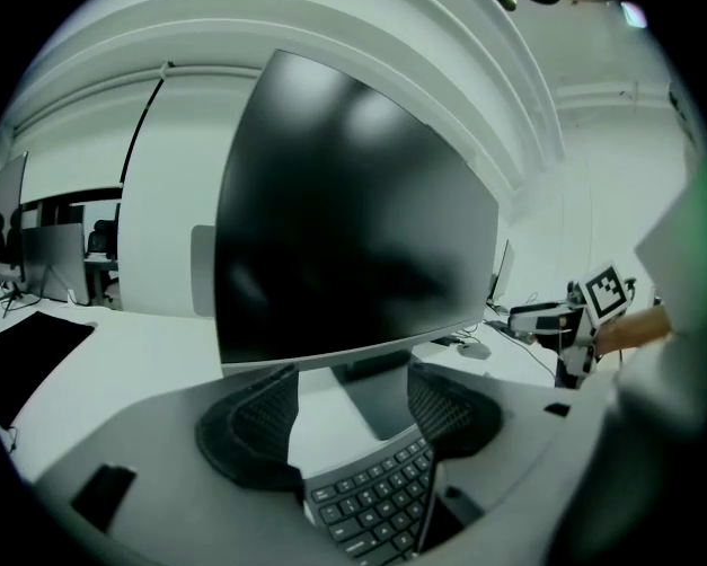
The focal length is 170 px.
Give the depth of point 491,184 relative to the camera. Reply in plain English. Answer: The depth is 39.8 inches.
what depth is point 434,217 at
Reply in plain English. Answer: 8.4 inches, roughly.
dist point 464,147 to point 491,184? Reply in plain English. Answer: Roughly 17.0 inches.
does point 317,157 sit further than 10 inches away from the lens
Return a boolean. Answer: false
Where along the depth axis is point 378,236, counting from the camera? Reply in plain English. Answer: It's about 6.8 inches away.
